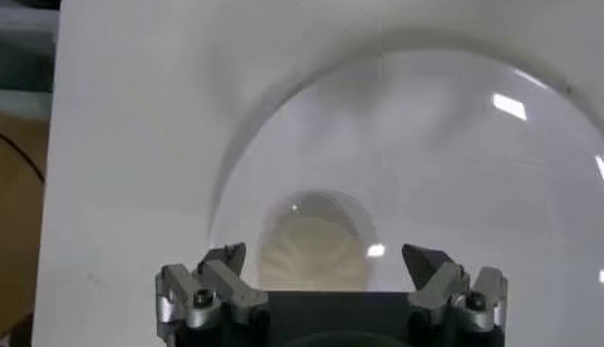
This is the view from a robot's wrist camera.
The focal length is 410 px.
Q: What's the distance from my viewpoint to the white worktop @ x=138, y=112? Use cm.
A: 32.3 cm
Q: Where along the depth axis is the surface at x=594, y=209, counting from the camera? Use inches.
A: 12.1 in
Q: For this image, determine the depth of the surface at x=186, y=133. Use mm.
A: 322 mm
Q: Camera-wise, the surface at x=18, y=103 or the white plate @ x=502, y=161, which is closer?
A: the white plate @ x=502, y=161
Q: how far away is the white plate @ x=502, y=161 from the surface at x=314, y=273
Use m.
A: 0.167 m
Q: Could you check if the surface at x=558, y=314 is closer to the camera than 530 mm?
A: yes
